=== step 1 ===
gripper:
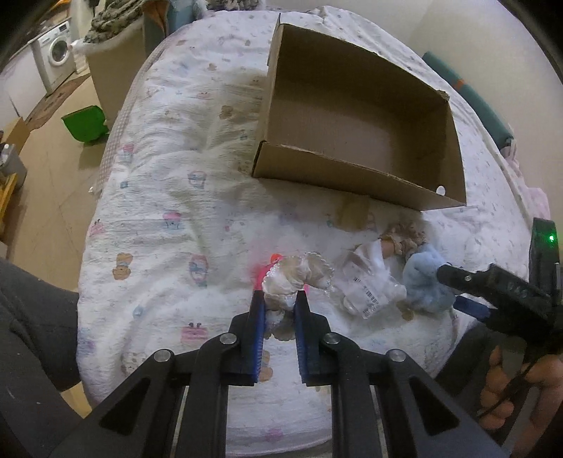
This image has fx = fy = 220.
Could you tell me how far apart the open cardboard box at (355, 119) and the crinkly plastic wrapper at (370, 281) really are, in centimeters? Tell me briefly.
25.0 cm
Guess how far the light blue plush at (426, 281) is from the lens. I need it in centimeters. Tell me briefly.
Looks like 18.9 cm.
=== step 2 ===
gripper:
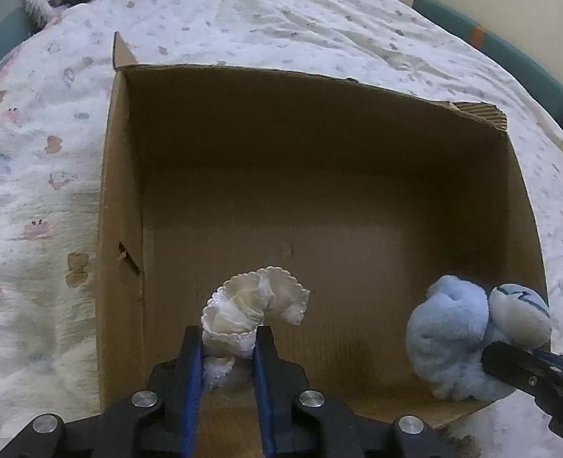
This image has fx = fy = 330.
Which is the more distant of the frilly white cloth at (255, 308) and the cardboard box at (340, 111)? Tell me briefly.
The cardboard box.
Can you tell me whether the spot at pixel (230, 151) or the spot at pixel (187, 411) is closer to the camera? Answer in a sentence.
The nearer one is the spot at pixel (187, 411).
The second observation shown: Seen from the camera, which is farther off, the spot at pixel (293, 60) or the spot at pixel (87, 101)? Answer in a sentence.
The more distant is the spot at pixel (293, 60).
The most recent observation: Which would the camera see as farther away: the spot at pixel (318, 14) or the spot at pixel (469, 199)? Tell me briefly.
The spot at pixel (318, 14), I'd say.
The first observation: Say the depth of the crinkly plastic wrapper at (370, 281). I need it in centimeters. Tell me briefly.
Close to 19.2 cm.
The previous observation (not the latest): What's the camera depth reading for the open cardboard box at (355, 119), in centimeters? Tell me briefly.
Roughly 28.8 cm.
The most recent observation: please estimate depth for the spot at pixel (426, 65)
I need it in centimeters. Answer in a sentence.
The camera is 73.4 cm from the spot at pixel (426, 65).
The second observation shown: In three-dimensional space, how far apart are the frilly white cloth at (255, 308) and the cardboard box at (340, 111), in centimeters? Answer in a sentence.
It comes to 13.9 cm.
